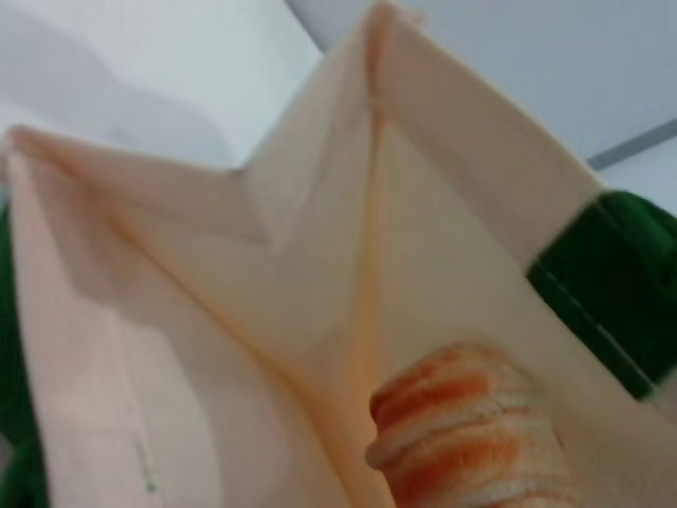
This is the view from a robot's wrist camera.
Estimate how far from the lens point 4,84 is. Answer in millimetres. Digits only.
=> 251
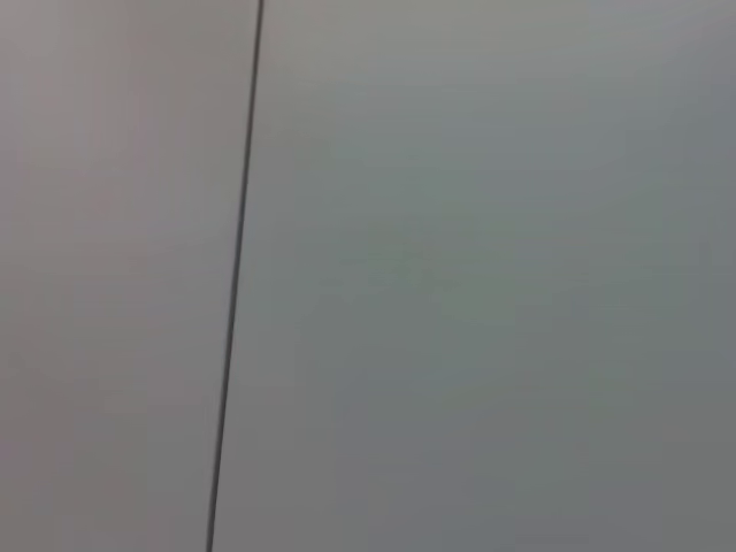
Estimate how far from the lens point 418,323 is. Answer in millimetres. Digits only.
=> 365
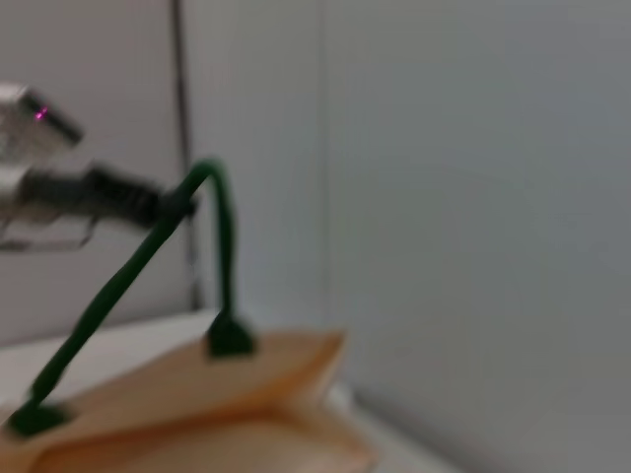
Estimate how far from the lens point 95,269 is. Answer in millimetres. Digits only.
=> 934
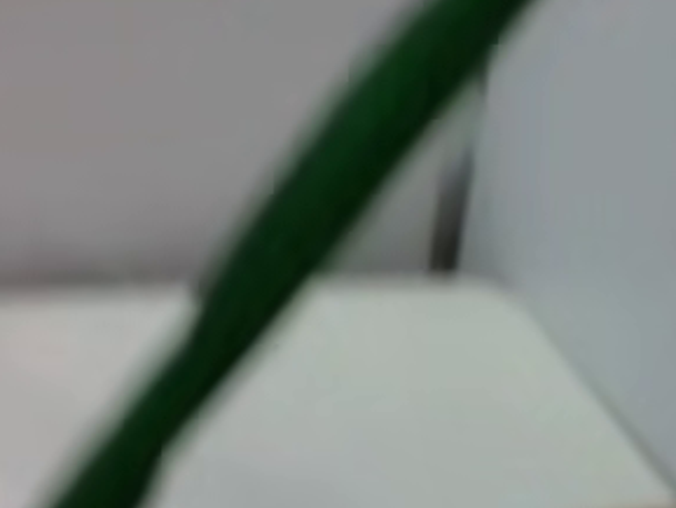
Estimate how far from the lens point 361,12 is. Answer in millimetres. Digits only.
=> 790
